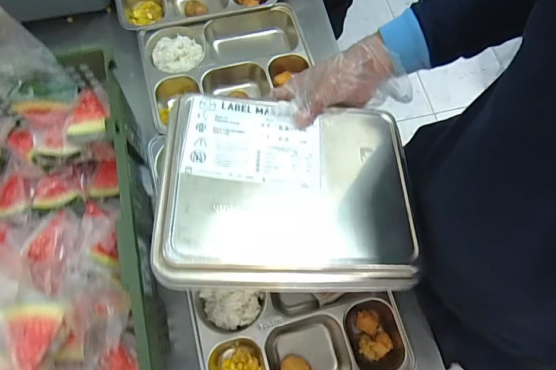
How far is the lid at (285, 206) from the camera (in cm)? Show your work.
Endpoints: (154, 211), (412, 209)
Real size ≈ 28.2 cm
Apparent size = sqrt((412 - 154)^2 + (211 - 209)^2) = 258 px
Focal length ≈ 370 px
Depth = focal length * real size / apparent size = 370 * 28.2 / 258 = 40.4 cm
